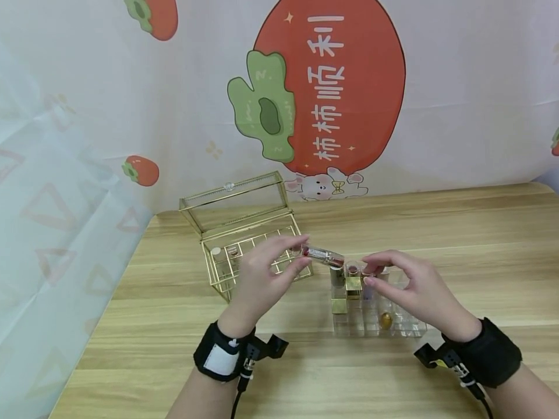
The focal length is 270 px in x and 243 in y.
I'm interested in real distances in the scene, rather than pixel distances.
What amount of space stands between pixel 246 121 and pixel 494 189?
58.6 centimetres

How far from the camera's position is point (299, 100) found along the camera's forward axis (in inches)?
20.62

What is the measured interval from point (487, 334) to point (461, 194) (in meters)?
0.429

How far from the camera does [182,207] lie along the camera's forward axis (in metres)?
0.491

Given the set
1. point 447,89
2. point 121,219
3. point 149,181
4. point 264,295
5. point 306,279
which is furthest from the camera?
point 121,219

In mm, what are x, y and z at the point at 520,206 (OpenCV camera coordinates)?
(531, -8, 571)

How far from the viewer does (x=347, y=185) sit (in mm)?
653

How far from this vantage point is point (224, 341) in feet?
1.078

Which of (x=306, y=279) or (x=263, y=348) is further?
(x=306, y=279)

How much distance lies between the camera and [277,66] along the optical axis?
435 millimetres

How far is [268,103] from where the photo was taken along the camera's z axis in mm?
488

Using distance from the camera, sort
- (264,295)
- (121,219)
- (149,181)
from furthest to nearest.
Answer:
1. (121,219)
2. (149,181)
3. (264,295)

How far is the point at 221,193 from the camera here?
485mm

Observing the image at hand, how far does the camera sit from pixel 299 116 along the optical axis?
548 millimetres

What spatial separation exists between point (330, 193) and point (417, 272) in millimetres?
385

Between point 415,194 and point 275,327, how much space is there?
469 millimetres

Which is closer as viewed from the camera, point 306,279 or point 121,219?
point 306,279

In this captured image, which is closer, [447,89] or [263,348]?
[263,348]

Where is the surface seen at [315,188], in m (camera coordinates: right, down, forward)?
(0.089, -0.059, 0.672)

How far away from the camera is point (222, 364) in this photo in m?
0.321

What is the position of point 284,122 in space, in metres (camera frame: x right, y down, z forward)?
(0.011, -0.182, 0.515)

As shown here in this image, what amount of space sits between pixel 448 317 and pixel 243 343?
0.809 feet

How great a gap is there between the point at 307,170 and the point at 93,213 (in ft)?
1.579
